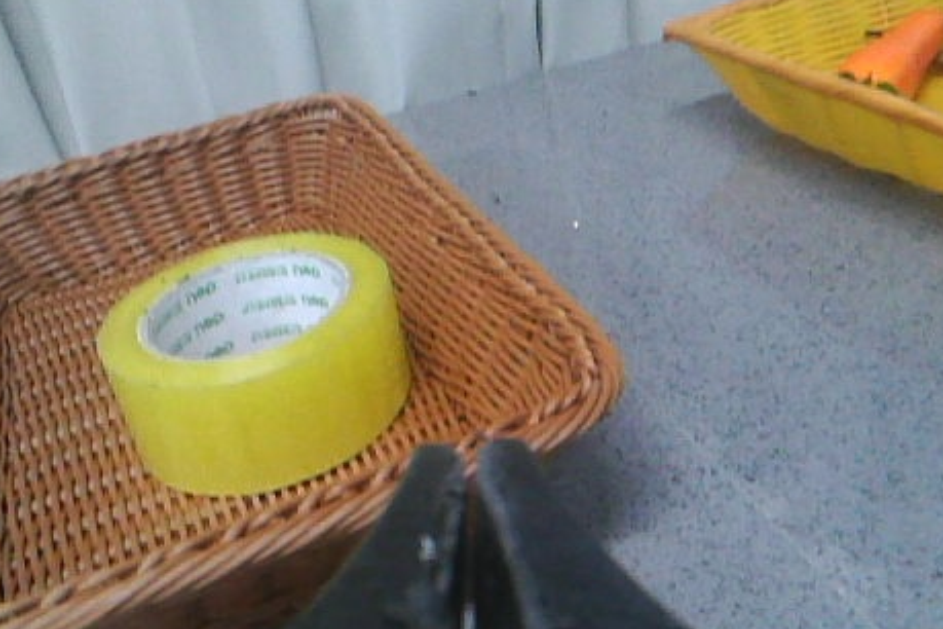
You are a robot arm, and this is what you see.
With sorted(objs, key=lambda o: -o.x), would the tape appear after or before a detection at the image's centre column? after
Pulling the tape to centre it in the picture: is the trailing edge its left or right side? left
